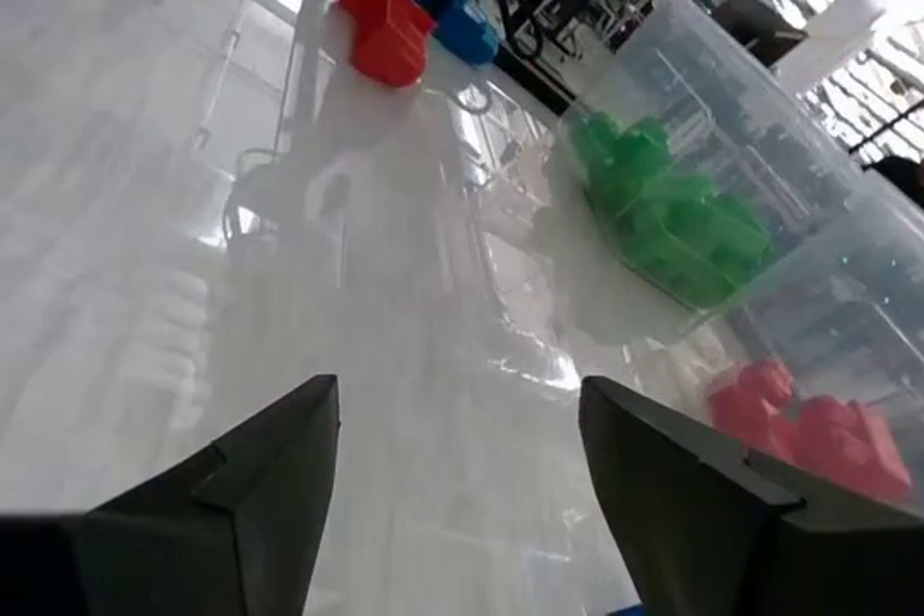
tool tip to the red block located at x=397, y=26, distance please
about 28.8 centimetres

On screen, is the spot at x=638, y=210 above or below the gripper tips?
above

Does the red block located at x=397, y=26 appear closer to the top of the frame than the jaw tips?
yes

